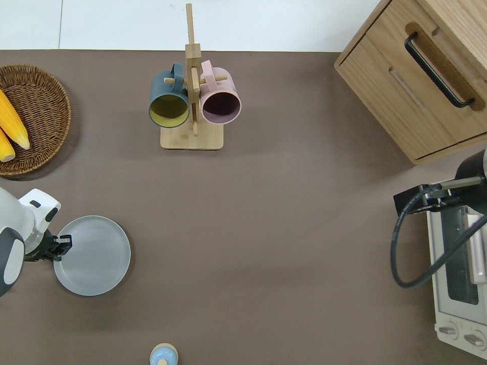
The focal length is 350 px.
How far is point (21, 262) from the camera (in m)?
0.57
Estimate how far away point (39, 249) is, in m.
0.69
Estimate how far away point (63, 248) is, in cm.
77.5
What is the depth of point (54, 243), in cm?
73.5
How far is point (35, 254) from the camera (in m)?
0.69
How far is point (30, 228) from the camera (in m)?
0.62
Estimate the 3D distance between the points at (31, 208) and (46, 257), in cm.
17.9
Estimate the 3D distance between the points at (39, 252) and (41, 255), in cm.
1.3
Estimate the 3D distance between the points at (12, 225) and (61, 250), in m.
0.24
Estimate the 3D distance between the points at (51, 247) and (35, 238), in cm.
10.7
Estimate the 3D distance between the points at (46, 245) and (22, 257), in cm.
13.2
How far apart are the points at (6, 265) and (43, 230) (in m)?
0.14
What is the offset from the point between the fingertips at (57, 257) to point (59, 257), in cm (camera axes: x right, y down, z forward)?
1.5, -0.5, -2.4
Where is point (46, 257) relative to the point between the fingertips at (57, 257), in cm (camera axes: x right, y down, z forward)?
-0.3, -1.1, -5.0
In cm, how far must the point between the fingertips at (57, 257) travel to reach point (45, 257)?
5.6
